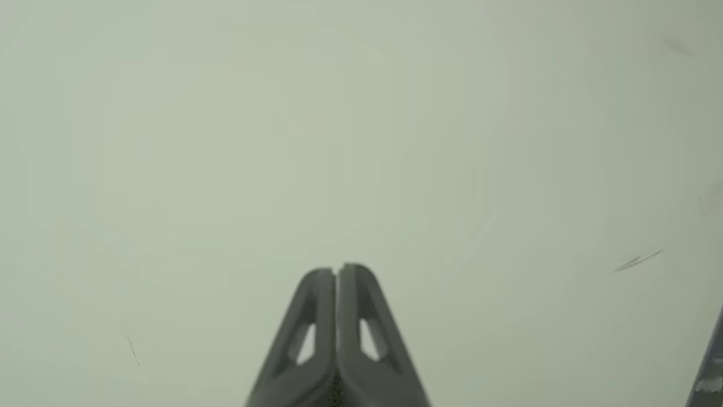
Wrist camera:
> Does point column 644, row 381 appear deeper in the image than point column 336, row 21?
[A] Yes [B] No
A
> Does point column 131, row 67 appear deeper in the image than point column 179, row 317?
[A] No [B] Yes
A
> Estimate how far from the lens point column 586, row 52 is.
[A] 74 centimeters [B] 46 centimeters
A
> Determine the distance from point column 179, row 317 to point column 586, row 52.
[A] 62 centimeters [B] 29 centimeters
A
